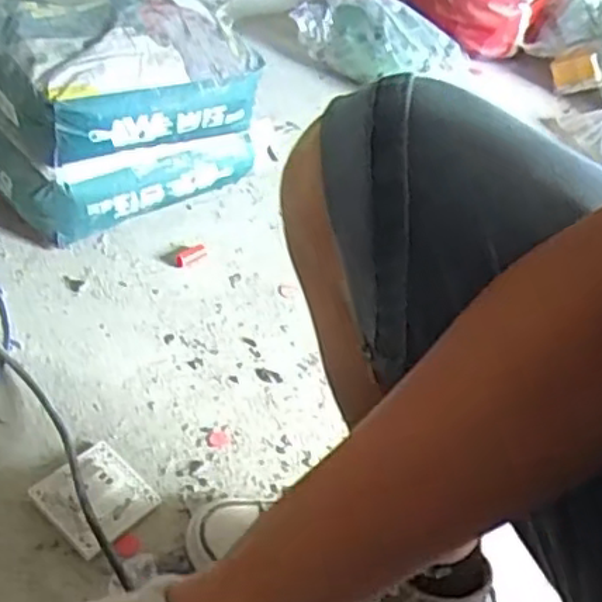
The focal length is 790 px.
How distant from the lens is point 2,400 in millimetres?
777

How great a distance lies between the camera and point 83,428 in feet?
2.542

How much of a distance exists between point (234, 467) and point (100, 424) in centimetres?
14.0

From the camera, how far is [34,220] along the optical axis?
0.900 metres

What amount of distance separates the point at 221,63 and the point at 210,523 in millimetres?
531

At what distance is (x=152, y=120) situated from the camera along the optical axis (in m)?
0.868

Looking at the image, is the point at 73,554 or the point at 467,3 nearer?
the point at 73,554

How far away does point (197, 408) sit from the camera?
816 mm

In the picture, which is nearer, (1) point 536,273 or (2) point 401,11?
(1) point 536,273

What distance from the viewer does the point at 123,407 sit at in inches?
31.70

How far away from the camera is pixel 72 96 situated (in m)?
0.811

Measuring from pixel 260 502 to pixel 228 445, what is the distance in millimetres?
89

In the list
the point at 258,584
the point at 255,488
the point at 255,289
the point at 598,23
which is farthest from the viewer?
the point at 598,23

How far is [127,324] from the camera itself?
2.881 feet

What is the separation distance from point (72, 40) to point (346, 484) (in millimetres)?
716

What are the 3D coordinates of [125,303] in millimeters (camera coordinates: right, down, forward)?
(-198, 2, 893)

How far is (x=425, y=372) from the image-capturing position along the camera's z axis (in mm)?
339

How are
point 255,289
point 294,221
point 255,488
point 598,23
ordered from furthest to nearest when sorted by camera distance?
point 598,23
point 255,289
point 255,488
point 294,221

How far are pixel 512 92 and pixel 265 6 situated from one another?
0.446 m

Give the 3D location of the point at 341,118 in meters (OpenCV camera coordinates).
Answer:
(0.019, -0.089, 0.389)

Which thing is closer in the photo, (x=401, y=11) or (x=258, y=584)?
(x=258, y=584)

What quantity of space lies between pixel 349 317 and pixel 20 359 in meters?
0.509

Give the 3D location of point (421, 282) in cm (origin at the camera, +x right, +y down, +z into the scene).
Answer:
(5.6, -0.9, 37.5)
